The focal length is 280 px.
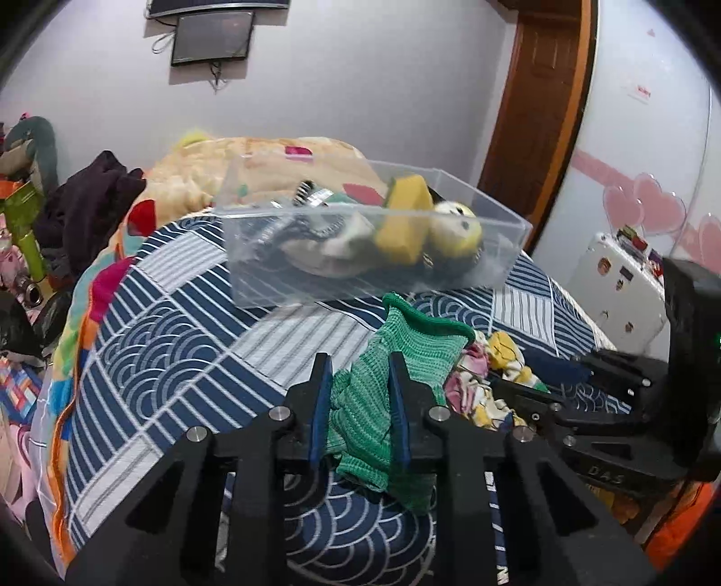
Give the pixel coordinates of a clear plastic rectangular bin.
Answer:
(360, 252)

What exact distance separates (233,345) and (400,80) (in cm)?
182.8

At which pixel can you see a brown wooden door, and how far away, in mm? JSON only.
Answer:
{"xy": [536, 90], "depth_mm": 1323}

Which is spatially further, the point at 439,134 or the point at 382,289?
the point at 439,134

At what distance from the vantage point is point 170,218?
0.474 m

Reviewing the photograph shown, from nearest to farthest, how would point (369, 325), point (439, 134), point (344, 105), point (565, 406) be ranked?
point (565, 406), point (369, 325), point (344, 105), point (439, 134)

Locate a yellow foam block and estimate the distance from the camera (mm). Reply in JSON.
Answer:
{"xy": [400, 225], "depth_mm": 172}

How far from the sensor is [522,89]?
56.04 inches

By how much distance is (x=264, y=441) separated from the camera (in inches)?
2.53

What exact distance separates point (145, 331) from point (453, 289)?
247mm

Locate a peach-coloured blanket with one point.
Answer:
(270, 157)

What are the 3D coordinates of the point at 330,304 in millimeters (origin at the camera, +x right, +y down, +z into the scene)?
(-22, 9, 198)

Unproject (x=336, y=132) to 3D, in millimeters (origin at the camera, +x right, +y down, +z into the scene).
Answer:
(-144, -939, 1441)

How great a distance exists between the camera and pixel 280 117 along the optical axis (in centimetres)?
124.1

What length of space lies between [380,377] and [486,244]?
0.515ft

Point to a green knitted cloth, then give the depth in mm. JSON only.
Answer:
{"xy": [425, 349], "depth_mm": 140}

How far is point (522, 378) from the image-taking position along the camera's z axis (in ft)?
0.497

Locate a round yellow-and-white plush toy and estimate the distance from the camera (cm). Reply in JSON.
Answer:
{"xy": [455, 227], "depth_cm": 18.8}

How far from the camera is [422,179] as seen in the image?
202mm

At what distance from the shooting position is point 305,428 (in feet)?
0.241

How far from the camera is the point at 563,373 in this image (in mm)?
152

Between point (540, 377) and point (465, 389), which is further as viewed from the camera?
point (540, 377)

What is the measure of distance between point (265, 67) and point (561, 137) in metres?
1.475
